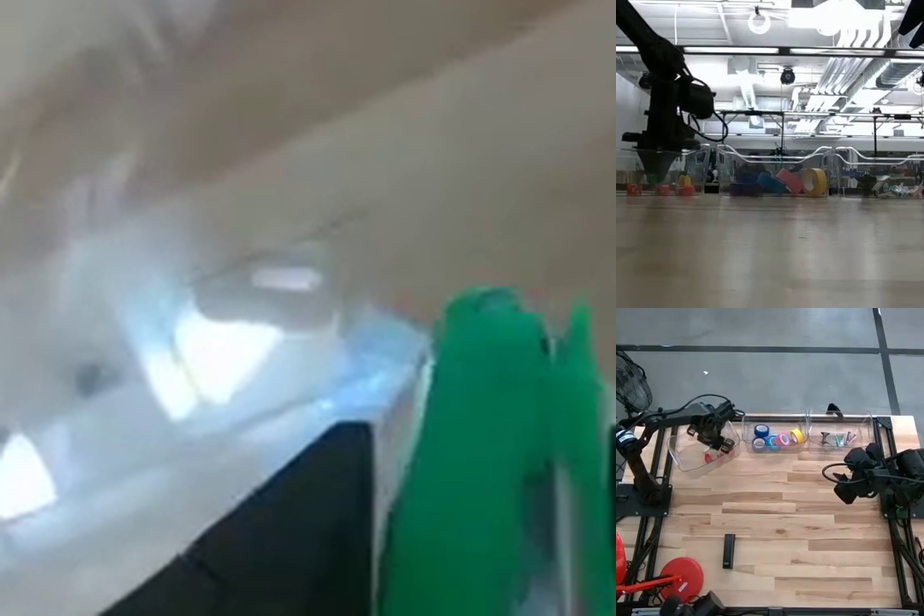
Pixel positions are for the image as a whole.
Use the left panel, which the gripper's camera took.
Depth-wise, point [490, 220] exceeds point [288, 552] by 2 inches.
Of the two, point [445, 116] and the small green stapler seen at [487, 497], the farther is point [445, 116].
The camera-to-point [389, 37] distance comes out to 5 inches.
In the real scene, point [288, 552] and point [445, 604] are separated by 1 inch, point to point.
